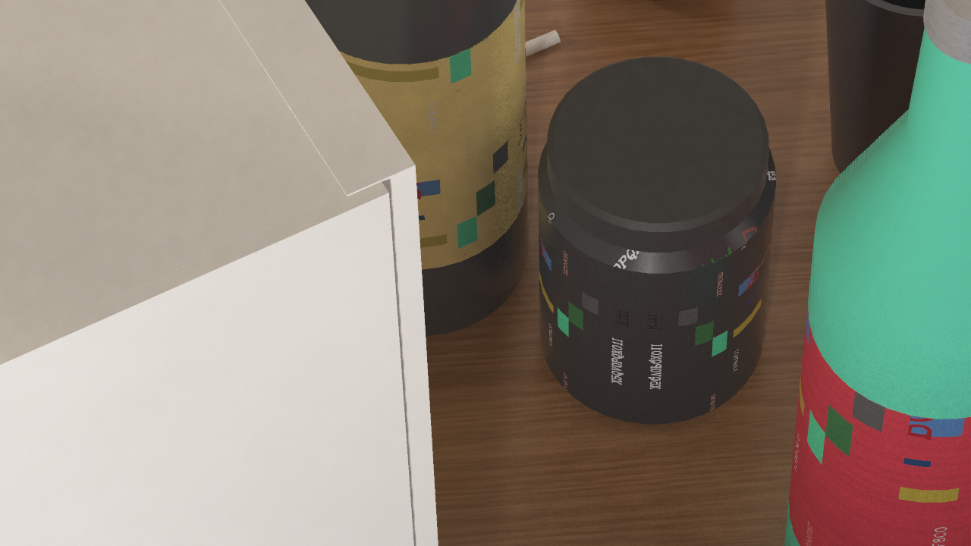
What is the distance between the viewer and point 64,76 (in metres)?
0.768

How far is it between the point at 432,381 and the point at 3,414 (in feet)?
1.536

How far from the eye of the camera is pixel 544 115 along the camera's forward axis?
49.78 inches

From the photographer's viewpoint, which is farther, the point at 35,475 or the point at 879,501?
the point at 879,501

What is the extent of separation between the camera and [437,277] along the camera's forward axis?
3.877ft

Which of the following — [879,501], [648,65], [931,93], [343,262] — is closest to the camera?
[343,262]

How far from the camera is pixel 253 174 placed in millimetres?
751

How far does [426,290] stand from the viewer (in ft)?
3.894

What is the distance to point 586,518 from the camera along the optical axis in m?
1.165

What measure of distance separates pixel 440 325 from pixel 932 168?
0.293 m

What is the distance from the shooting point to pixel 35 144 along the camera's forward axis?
75.7cm

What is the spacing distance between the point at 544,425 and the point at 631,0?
0.190m

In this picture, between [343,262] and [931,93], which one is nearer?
[343,262]

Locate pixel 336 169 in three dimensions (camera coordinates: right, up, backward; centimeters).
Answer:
(-3.2, 2.2, -75.1)

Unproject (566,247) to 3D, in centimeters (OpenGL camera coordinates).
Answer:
(2.6, 0.8, -112.0)

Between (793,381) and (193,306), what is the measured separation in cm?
48.3

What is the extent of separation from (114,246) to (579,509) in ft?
1.472

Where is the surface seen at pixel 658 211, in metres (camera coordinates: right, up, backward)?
(0.054, 0.019, -1.097)

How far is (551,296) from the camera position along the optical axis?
3.791 ft

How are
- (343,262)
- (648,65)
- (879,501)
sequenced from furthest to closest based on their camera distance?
(648,65), (879,501), (343,262)

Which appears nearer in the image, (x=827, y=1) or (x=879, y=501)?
(x=879, y=501)

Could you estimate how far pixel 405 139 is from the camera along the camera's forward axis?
1.118 meters

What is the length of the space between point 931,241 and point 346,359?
23.4 centimetres
